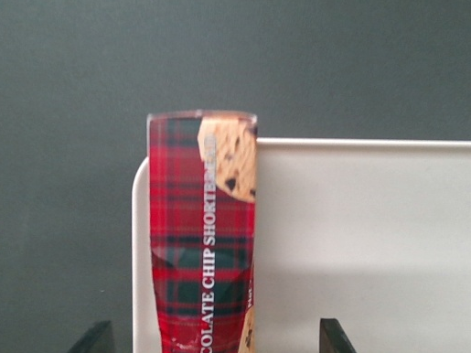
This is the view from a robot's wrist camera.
- fingertips to the box at (204, 267): 3.2 cm
